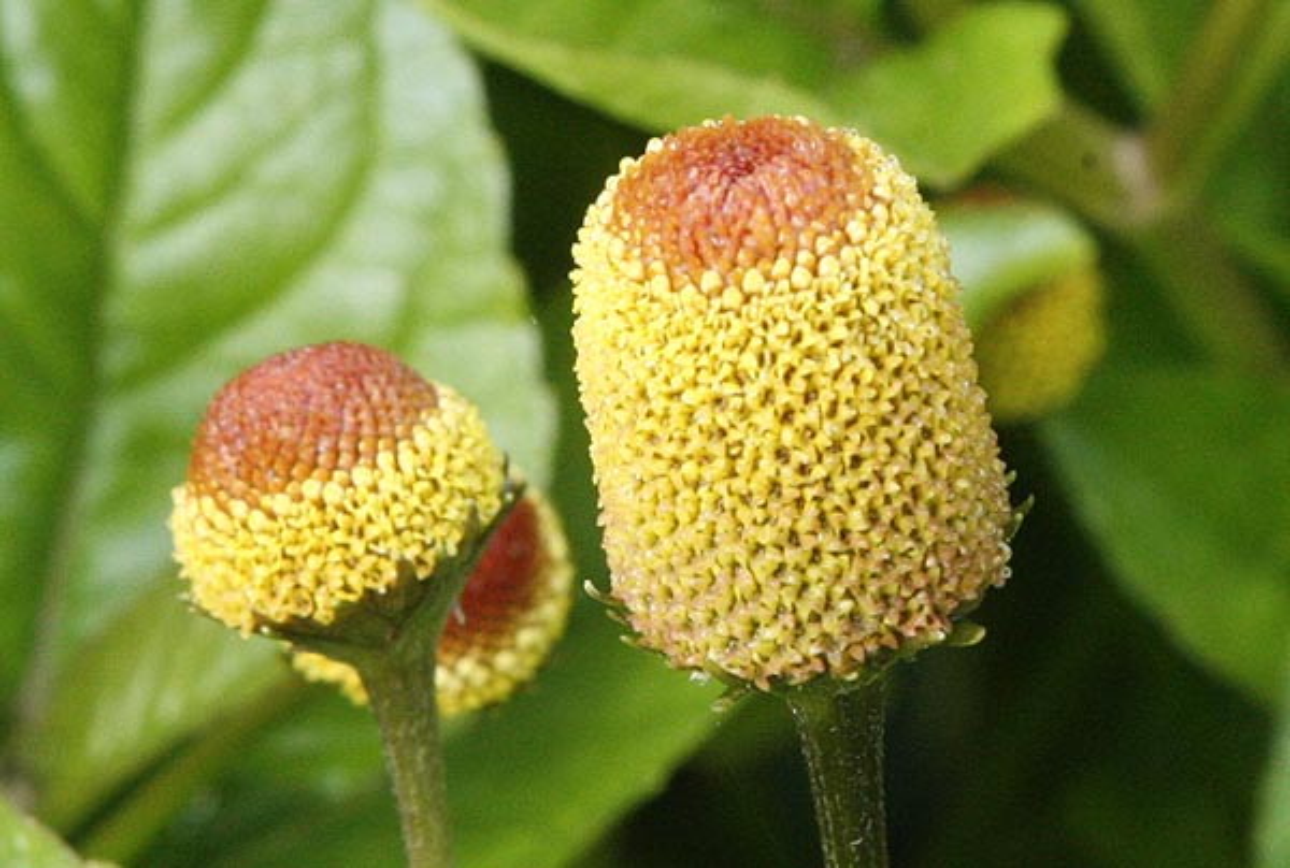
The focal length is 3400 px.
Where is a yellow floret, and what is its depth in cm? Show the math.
Pixel: (783, 407)
Opposite edges: (723, 123), (839, 677)
Span in the image = √((839 - 723)² + (677 - 123)²) = 566 px
Actual span ≈ 2.3 cm
Distance from the camera = focal length × actual span / span in the image = 3400 × 2.3 / 566 = 13.8 cm
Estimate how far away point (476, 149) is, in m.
0.202
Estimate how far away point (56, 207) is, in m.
0.205
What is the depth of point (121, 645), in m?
0.191
